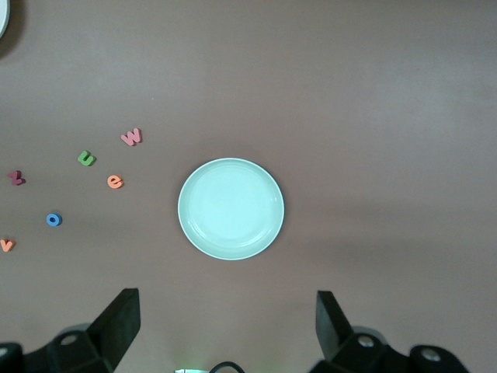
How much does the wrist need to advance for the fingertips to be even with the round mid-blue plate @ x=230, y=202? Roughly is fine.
41 centimeters from the fingertips.
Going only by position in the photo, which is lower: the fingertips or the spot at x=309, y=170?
The fingertips are lower in the photo.
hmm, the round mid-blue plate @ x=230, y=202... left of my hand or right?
Going by the photo, left.
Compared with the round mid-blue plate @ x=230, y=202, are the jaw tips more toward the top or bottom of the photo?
The jaw tips are nearer the bottom of the photo than the round mid-blue plate @ x=230, y=202.
